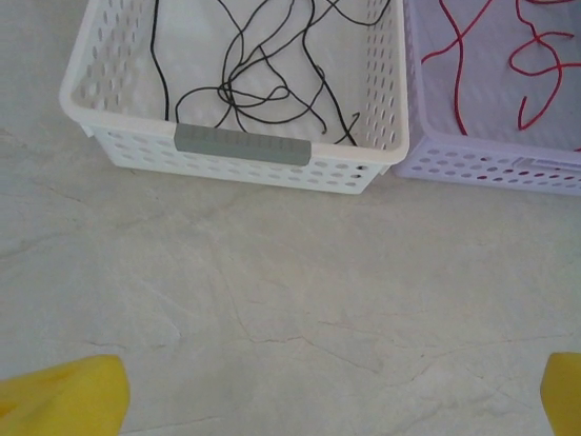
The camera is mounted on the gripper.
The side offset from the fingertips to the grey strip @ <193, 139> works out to 8 cm left.
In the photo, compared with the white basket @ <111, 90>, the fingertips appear lower.
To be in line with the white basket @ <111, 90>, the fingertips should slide 15 cm left.
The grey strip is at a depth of 24 cm.
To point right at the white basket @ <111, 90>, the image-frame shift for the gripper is up.
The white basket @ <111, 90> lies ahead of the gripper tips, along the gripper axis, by 23 cm.
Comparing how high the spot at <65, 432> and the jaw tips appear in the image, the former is lower.
